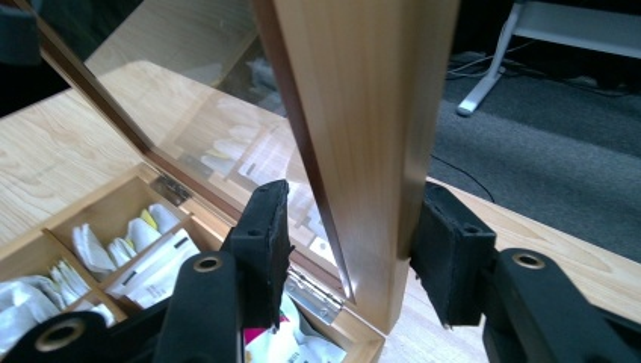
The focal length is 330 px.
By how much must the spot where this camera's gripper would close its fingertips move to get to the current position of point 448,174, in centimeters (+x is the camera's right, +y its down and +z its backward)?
(48.6, -3.2, -115.2)

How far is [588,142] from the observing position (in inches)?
53.59

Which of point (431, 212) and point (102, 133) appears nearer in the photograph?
point (431, 212)

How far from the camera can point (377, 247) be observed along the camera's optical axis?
84 mm

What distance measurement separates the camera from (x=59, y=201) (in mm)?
341

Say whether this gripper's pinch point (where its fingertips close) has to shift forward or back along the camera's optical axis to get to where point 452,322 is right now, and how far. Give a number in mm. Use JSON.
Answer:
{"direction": "back", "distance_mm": 34}

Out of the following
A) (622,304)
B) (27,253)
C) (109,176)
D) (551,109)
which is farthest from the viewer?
(551,109)

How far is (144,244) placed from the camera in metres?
0.246

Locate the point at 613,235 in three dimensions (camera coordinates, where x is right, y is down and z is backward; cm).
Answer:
(95.1, 17.4, -105.8)

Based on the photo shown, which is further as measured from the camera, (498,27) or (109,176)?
(498,27)

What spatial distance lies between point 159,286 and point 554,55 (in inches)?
82.08

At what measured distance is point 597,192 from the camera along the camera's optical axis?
3.859 feet

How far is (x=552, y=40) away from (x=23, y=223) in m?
1.873

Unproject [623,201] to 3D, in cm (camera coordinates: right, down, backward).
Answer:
(106.7, 7.2, -114.7)

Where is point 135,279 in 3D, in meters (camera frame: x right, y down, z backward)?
(-0.115, 0.061, -0.204)

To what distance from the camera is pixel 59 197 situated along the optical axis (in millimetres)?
345

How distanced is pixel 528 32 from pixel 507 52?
28.2 centimetres

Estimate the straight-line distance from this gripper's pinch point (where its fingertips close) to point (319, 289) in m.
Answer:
0.095

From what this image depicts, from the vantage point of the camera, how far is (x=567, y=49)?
5.350 feet

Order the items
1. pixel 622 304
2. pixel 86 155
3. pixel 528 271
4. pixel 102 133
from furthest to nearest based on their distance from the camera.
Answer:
pixel 102 133 → pixel 86 155 → pixel 622 304 → pixel 528 271

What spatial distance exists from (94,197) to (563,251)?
38.5 centimetres

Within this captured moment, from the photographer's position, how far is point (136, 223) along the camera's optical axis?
259 millimetres

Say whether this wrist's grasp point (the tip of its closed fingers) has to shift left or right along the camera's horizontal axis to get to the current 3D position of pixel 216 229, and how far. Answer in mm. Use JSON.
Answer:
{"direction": "left", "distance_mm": 78}

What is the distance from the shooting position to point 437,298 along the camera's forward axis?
3.23 inches

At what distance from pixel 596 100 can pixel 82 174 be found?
79.97 inches

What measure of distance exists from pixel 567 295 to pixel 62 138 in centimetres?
52.0

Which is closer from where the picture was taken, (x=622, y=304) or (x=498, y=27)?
(x=622, y=304)
